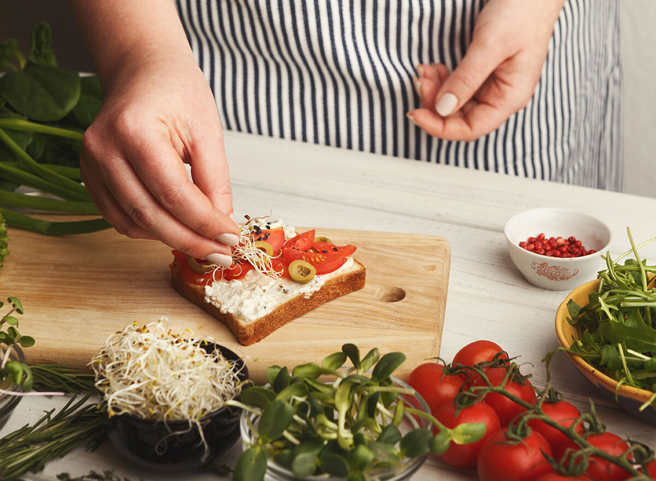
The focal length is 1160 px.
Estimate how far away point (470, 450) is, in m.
0.711
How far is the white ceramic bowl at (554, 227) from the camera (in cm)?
89.6
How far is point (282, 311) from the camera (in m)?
0.858
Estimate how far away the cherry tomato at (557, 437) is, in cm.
70.3
